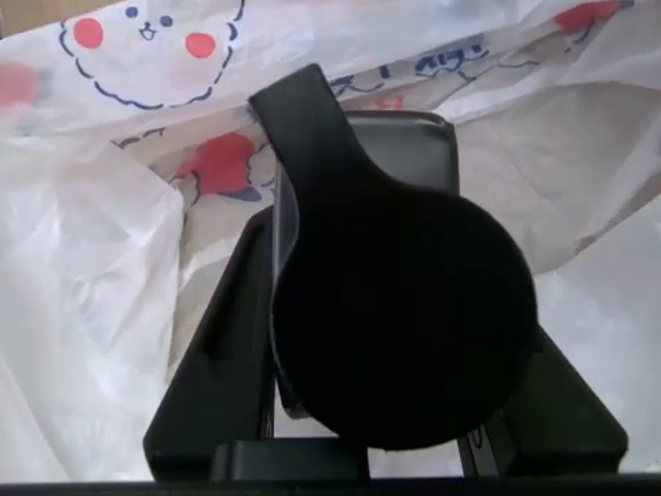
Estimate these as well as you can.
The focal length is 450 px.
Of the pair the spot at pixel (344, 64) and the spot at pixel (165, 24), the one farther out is the spot at pixel (344, 64).
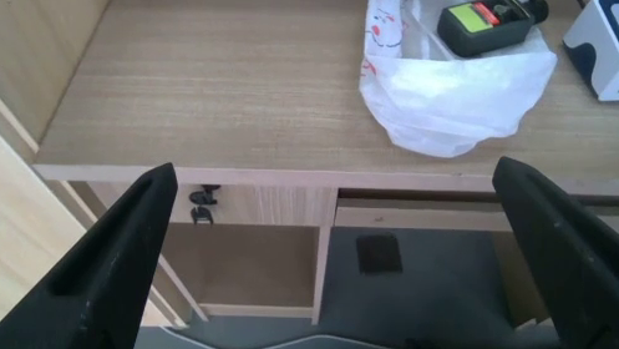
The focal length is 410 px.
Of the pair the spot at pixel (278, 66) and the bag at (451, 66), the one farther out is the spot at pixel (278, 66).
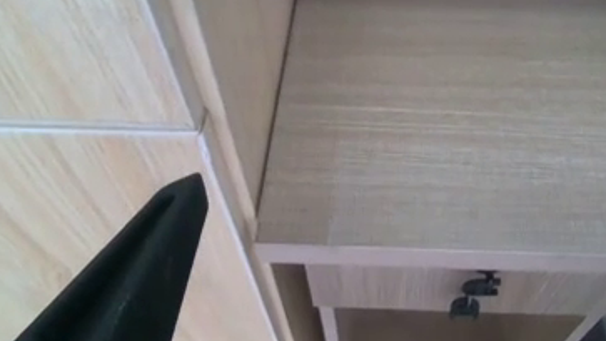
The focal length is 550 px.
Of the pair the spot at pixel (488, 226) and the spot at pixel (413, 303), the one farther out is the spot at pixel (413, 303).
